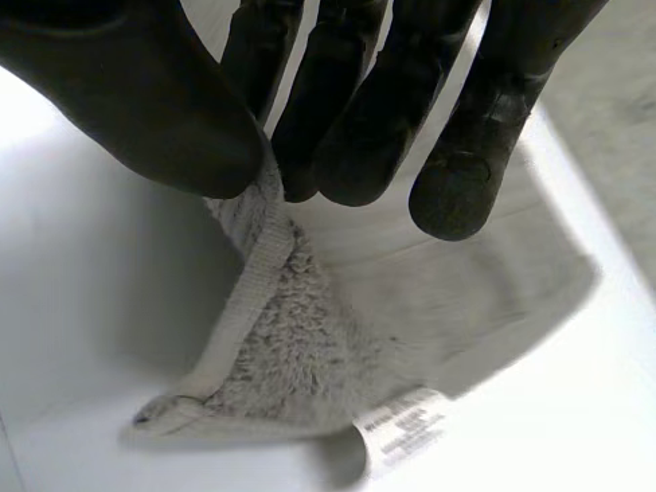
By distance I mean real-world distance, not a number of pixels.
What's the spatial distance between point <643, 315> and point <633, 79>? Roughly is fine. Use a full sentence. The real-world distance between point <643, 315> and point <633, 79> is approximately 21 centimetres.
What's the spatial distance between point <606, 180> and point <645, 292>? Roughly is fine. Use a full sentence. The real-world distance between point <606, 180> and point <645, 292> is approximately 11 centimetres.
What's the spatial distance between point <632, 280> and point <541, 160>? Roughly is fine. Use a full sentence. The real-world distance between point <632, 280> and point <541, 160> is approximately 14 centimetres.
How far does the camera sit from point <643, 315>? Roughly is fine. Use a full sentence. From the viewpoint of this photo, point <643, 315> is 49 centimetres away.
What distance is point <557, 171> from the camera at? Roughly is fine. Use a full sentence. From where the picture was taken, point <557, 171> is about 51 centimetres away.
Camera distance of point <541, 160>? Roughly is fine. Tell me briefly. Along the camera's viewing axis, point <541, 160> is 50 centimetres out.
